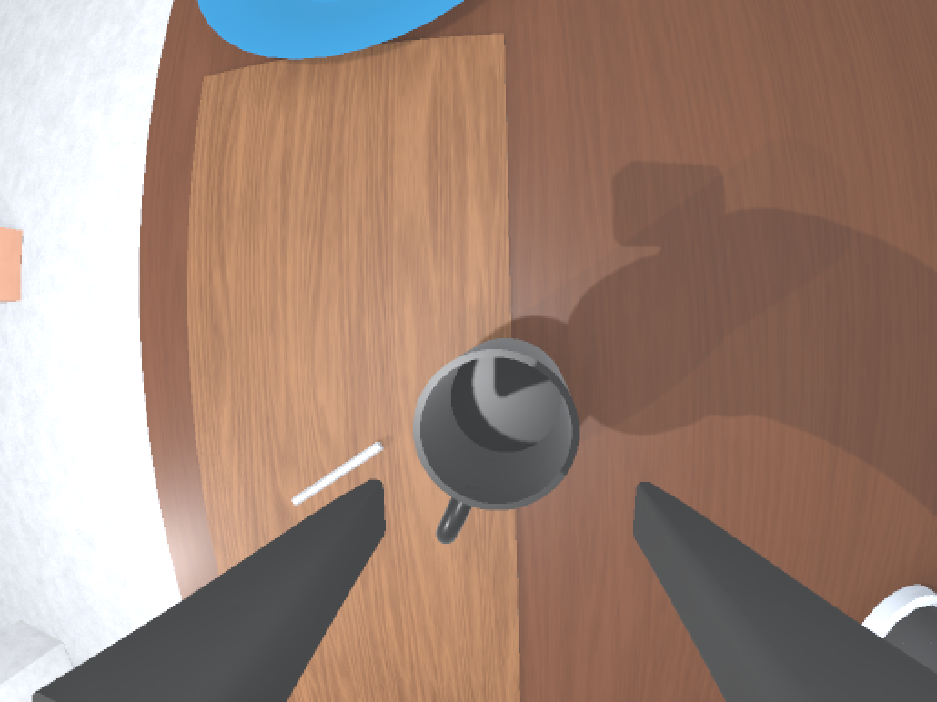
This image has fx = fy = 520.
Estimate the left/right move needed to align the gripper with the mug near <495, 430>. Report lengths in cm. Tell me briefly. From here, 0.8 centimeters left.
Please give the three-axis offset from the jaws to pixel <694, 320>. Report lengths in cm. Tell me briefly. 10.5 centimeters right, 4.7 centimeters up and 15.0 centimeters forward, gripper frame.
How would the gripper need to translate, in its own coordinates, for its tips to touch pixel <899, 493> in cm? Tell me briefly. Shift 27.3 centimeters right, 7.6 centimeters down and 14.2 centimeters forward.
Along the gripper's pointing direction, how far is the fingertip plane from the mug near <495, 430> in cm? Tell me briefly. Around 14.8 centimeters forward.
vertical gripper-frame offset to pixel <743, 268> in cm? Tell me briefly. A correction of 7.8 centimeters up.
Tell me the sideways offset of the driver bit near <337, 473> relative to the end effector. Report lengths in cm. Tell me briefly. My estimate is 10.2 centimeters left.
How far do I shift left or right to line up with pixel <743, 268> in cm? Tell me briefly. My estimate is 13.6 centimeters right.
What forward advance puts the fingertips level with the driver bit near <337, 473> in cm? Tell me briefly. Looks like 15.0 centimeters.
